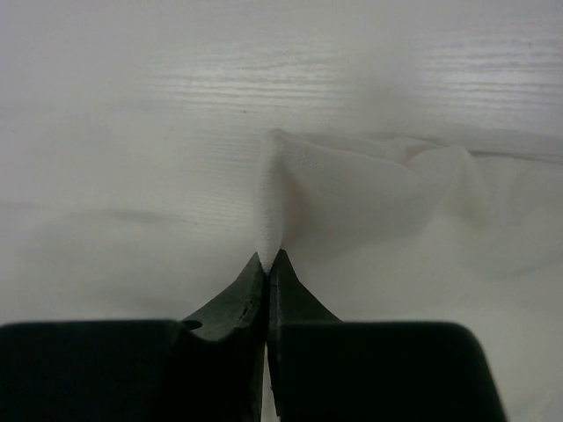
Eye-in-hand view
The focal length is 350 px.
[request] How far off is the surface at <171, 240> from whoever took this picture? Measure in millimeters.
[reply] Roughly 286 mm from the viewpoint.
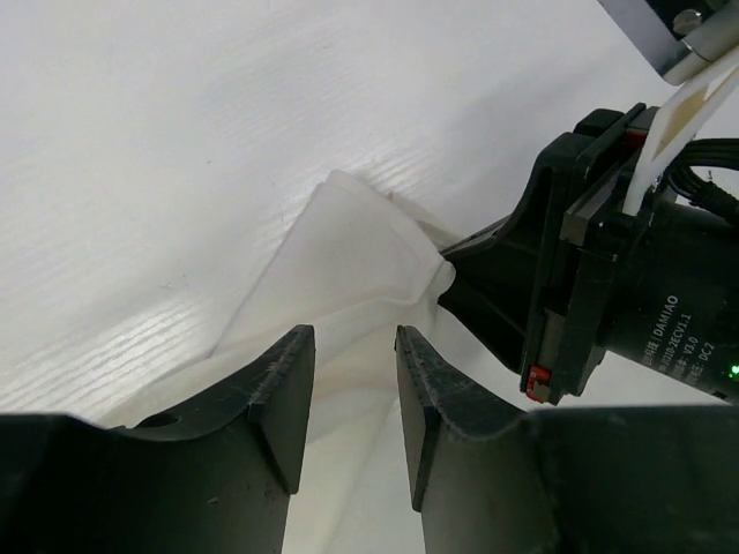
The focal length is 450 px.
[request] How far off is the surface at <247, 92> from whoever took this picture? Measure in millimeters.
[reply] Roughly 243 mm from the viewpoint.
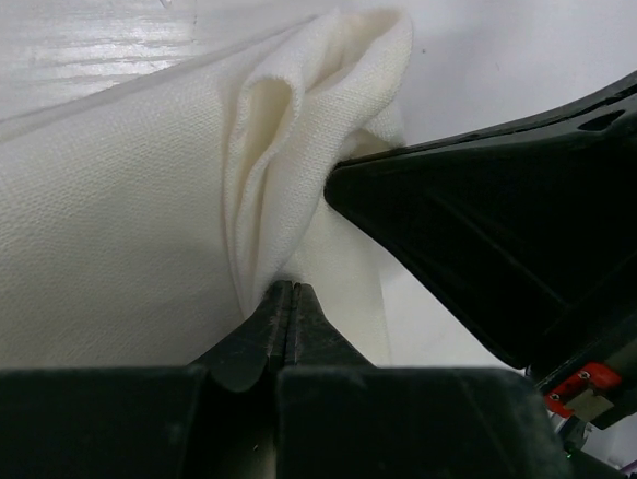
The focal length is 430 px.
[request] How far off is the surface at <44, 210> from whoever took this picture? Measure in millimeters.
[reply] Roughly 93 mm from the viewpoint.
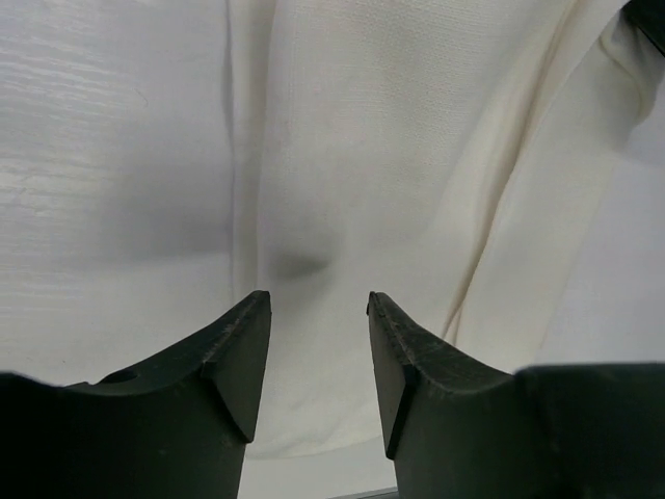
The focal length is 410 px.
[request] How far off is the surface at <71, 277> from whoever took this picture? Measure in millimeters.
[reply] Roughly 151 mm from the viewpoint.
